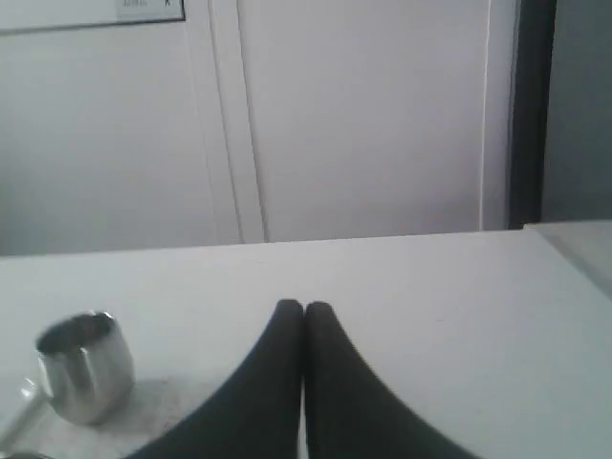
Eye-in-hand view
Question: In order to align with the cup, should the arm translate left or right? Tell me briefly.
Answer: Left, judging by the image.

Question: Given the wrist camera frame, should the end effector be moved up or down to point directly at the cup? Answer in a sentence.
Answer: Head down to aim at the cup.

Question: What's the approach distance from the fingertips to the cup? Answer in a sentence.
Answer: The cup is 0.227 meters ahead.

